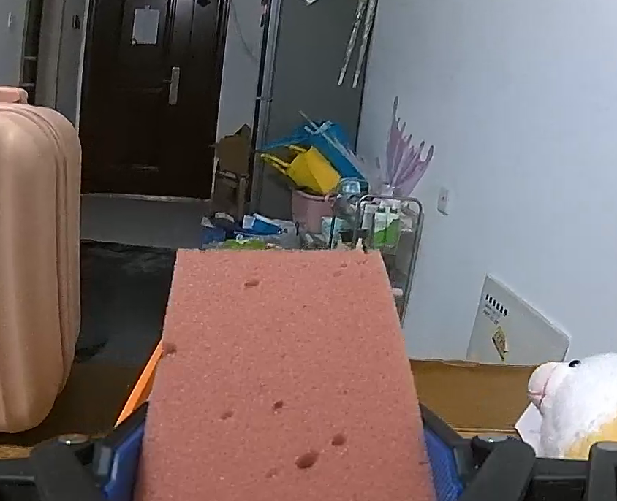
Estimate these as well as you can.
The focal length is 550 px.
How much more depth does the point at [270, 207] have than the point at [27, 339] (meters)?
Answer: 2.59 metres
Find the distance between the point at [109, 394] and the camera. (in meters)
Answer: 0.43 metres
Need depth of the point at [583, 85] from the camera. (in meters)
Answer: 1.08 metres
